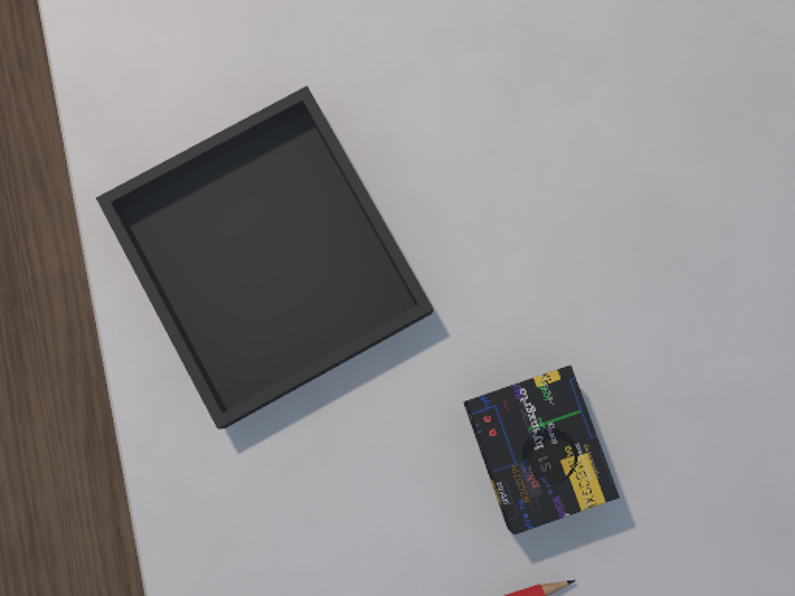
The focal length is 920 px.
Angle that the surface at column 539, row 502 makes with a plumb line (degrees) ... 90
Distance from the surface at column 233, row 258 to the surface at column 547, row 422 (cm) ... 18.2
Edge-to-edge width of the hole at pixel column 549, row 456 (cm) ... 2.7
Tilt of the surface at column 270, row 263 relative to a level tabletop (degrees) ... 0
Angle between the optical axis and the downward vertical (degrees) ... 7
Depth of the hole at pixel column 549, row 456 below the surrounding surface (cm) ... 0.9
